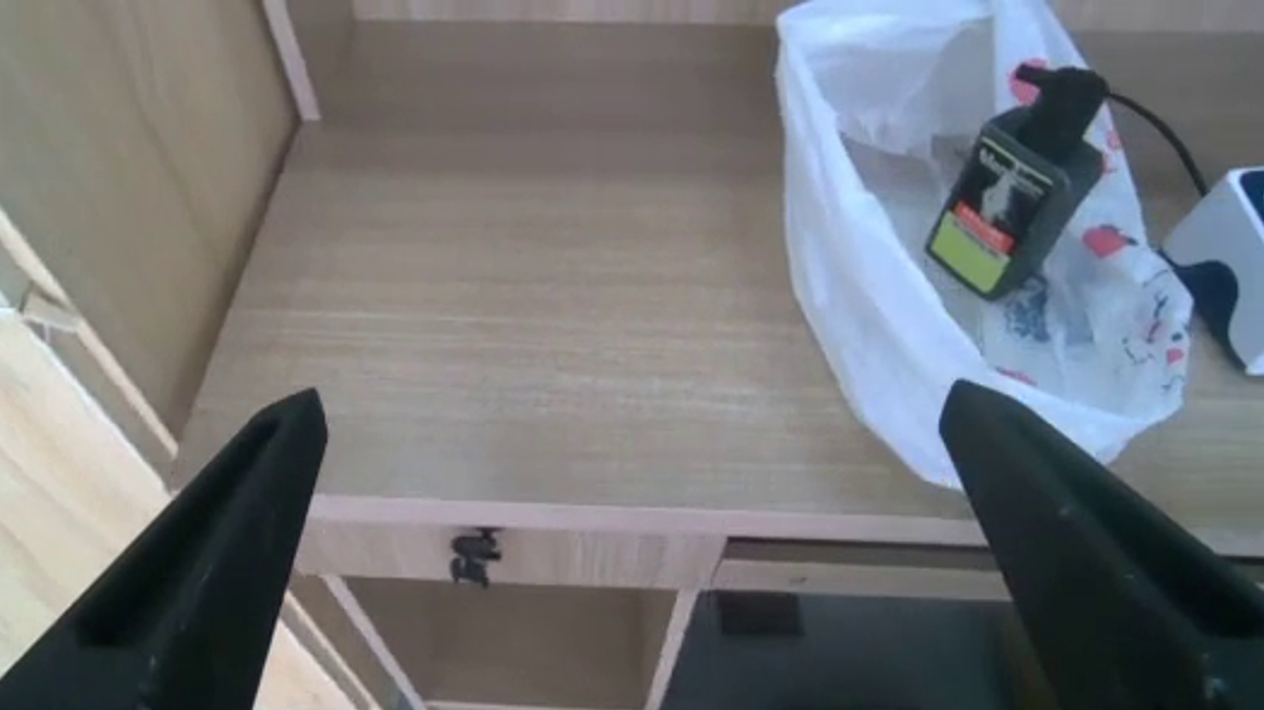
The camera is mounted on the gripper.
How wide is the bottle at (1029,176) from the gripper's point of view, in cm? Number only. 6.2
